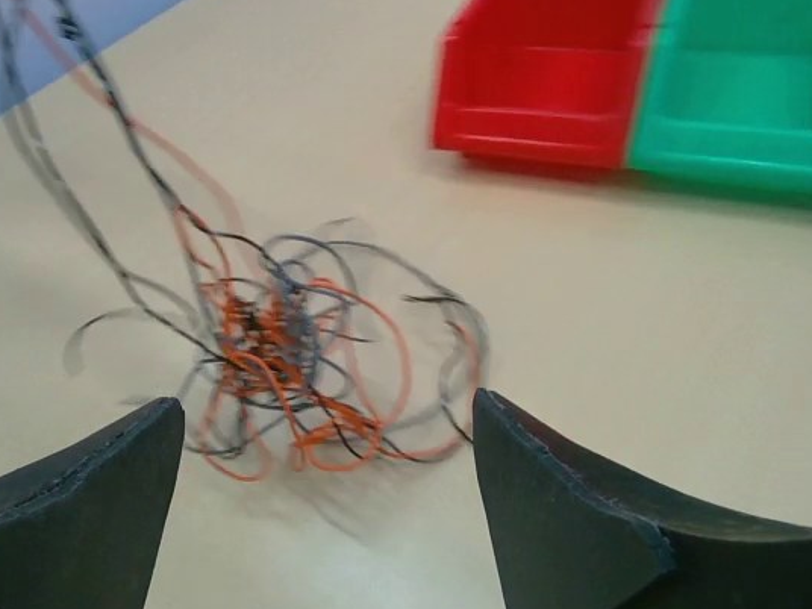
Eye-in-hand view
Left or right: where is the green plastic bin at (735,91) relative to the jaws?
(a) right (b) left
a
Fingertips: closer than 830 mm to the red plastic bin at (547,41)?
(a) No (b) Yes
b
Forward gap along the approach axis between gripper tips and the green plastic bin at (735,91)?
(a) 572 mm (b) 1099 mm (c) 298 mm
c
